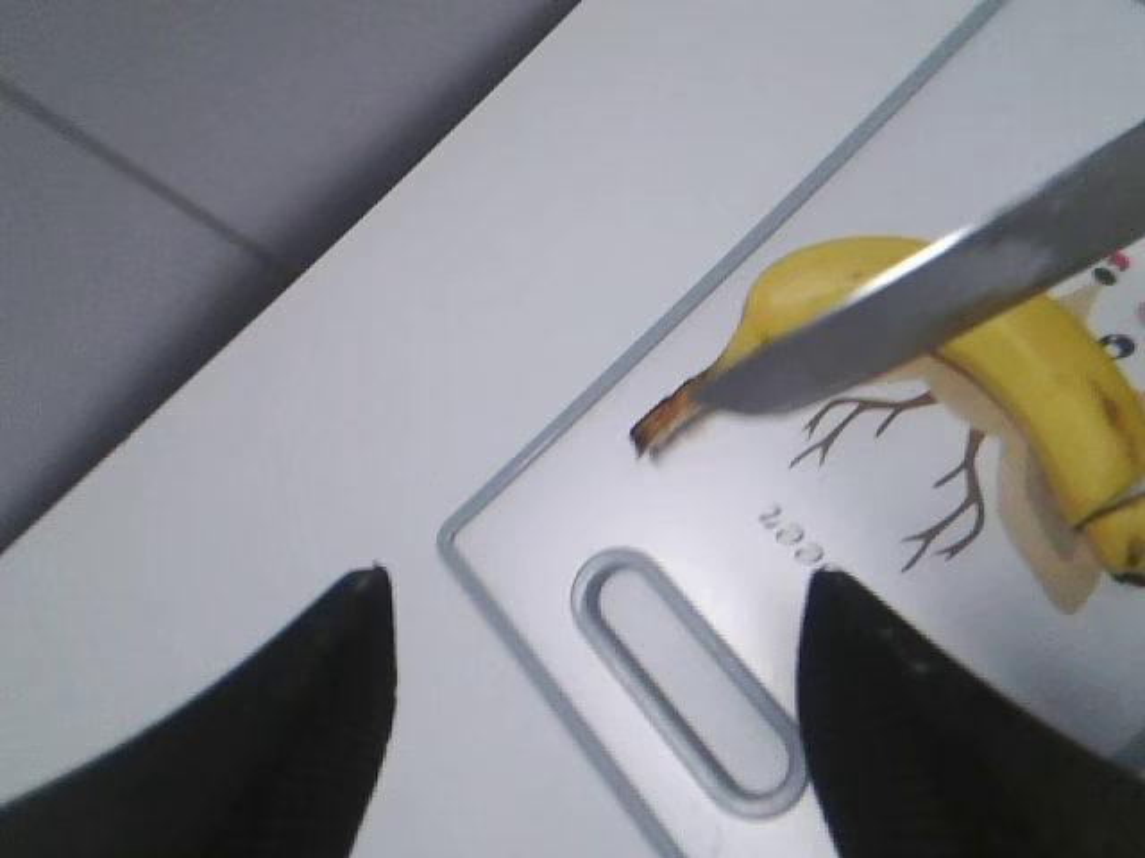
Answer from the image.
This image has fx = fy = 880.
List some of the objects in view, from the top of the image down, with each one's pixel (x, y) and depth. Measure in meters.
- yellow banana: [1083, 422], 0.280 m
- white cutting board: [725, 513], 0.336 m

